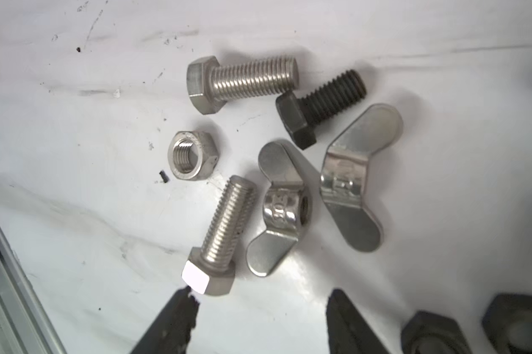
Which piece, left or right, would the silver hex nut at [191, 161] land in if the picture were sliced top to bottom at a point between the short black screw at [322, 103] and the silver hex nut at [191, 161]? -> left
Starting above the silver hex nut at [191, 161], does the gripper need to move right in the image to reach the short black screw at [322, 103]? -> yes
